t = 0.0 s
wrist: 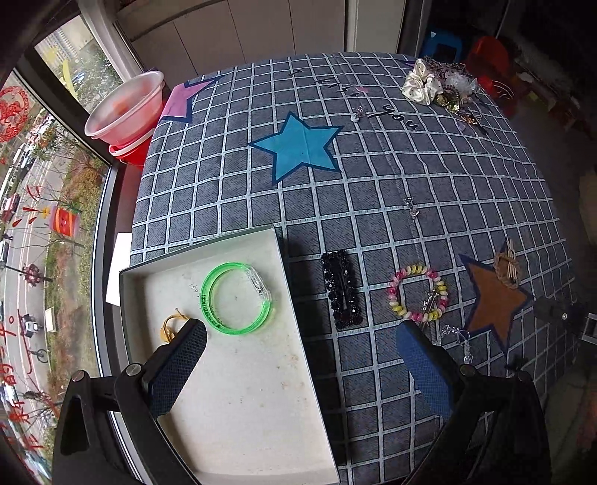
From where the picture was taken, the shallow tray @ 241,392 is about 21 centimeters away.
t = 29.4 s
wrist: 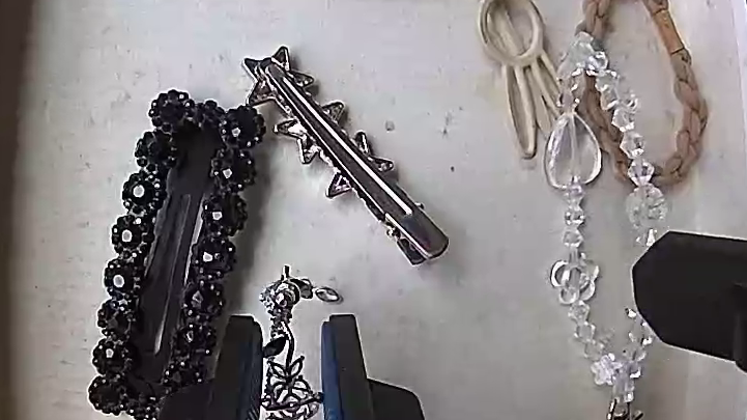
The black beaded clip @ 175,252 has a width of 3 centimeters.
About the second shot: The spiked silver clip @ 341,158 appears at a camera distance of 15 centimeters.
